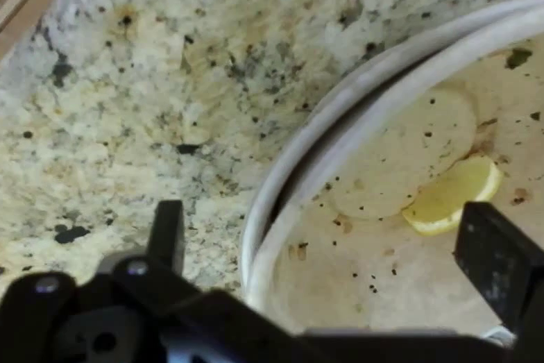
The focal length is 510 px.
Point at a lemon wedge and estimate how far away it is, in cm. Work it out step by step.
Position in the image: (470, 182)
Edge pixels: (413, 228), (493, 161)
Size in the image = √((493 − 413)² + (228 − 161)²) = 104 px
True size ≈ 5.6 cm
Depth = focal length × true size ÷ size in the image = 510 × 5.6 ÷ 104 = 27.5 cm
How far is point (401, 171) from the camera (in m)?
0.278
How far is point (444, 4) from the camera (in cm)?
22.6
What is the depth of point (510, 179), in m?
0.276
